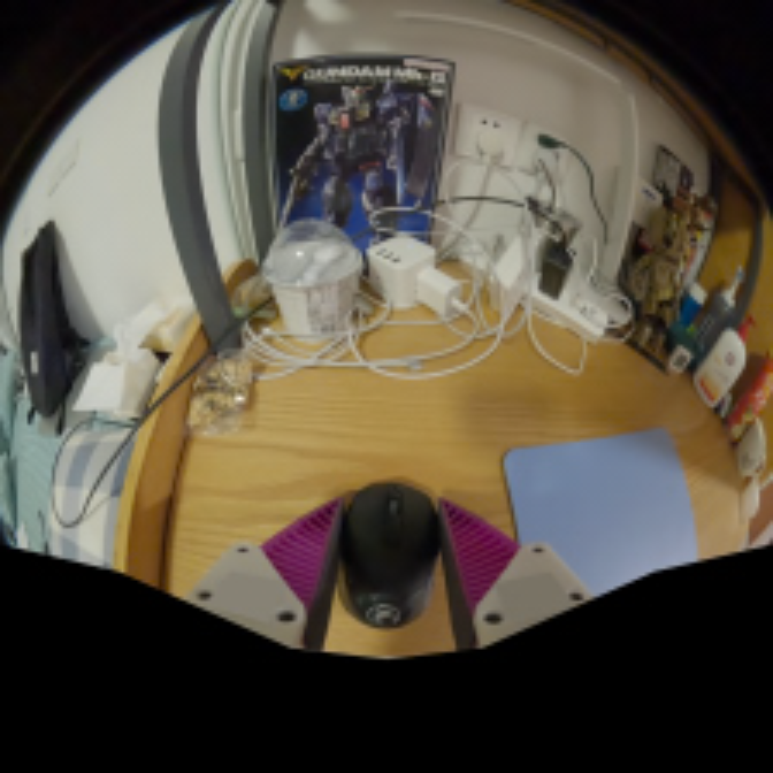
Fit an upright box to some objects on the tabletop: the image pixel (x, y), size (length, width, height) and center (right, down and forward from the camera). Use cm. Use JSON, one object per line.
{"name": "clear plastic bag", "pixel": [222, 391], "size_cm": [7.8, 5.9, 2.4], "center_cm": [-14.8, 0.6, 24.4]}

